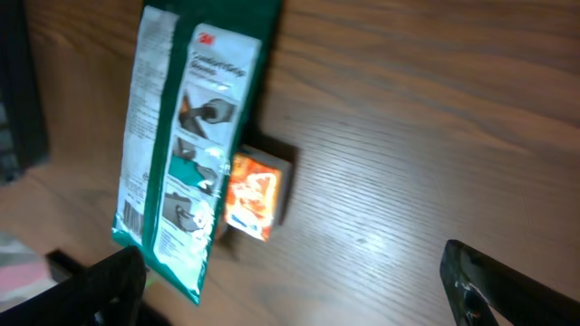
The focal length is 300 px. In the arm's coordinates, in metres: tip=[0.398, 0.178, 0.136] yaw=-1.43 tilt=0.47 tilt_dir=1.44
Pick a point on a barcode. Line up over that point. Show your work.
Barcode: at (131, 216)
Going straight down, the gripper lands at: (375, 155)
Gap right in the picture ≈ -0.240 m
Gap up in the picture ≈ -0.089 m
Picture right, in the arm's axes = (cos(yaw), sin(yaw)) = (cos(-1.43), sin(-1.43)) = (0.140, -0.990)
Picture up, in the arm's axes = (-sin(yaw), cos(yaw)) = (0.990, 0.140)
Move = gap right × picture right + gap up × picture up = -0.240 × (0.140, -0.990) + (-0.089) × (0.990, 0.140) = (-0.122, 0.225) m
New position = tip + move = (0.398, 0.178) + (-0.122, 0.225) = (0.276, 0.403) m
Distance to move = √((-0.122)² + 0.225²) = 0.256 m
Lined up before the move (within 0.02 m)? 0.256 ≥ 0.02, so no
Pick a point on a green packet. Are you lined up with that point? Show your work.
Green packet: at (204, 39)
Going straight down, the gripper lands at: (375, 155)
Gap right in the picture ≈ -0.135 m
Gap up in the picture ≈ 0.085 m
Picture right, in the arm's axes = (cos(yaw), sin(yaw)) = (cos(-1.43), sin(-1.43)) = (0.140, -0.990)
Picture up, in the arm's axes = (-sin(yaw), cos(yaw)) = (0.990, 0.140)
Move = gap right × picture right + gap up × picture up = -0.135 × (0.140, -0.990) + 0.085 × (0.990, 0.140) = (0.065, 0.146) m
New position = tip + move = (0.398, 0.178) + (0.065, 0.146) = (0.463, 0.324) m
Distance to move = √(0.065² + 0.146²) = 0.160 m
Lined up (within 0.02 m)? 0.160 ≥ 0.02, so no
